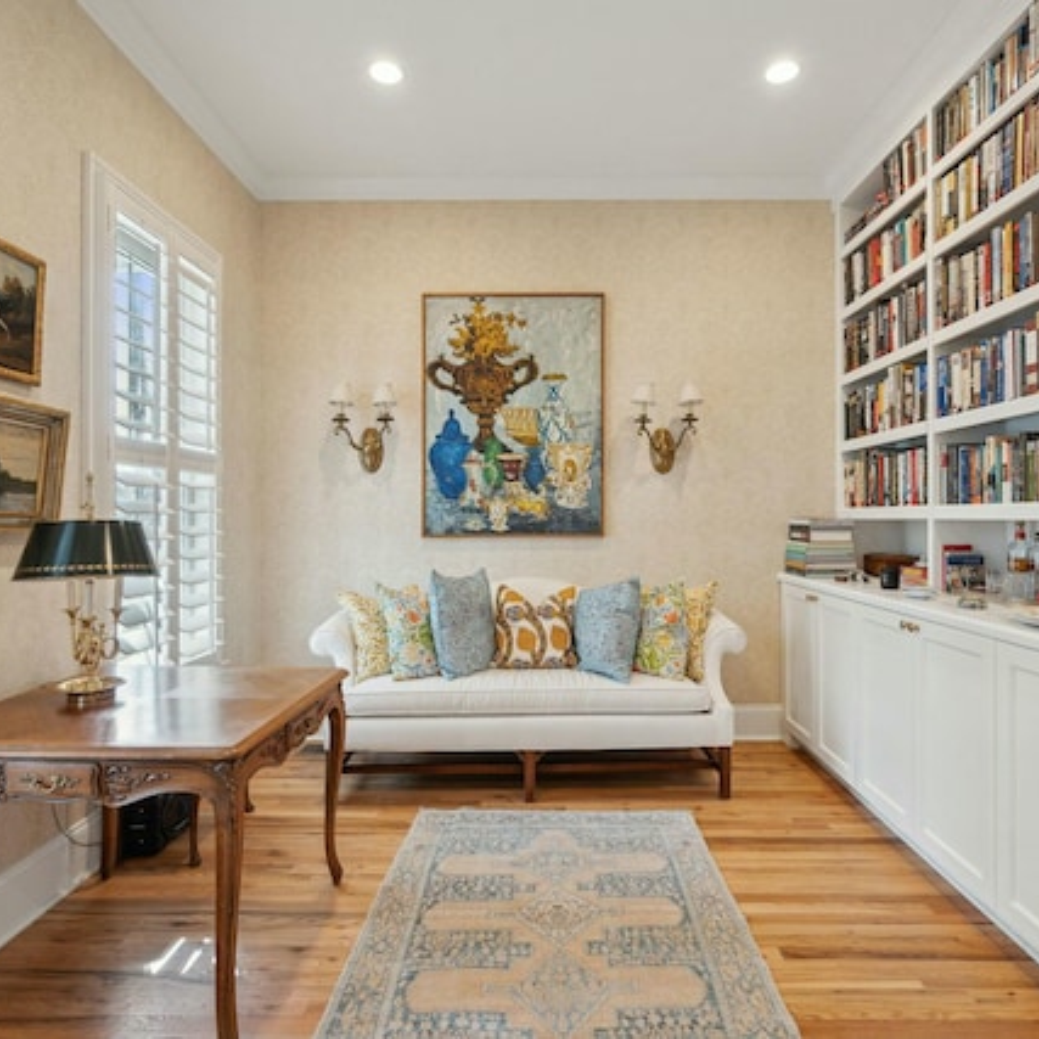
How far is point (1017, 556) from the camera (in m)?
2.701
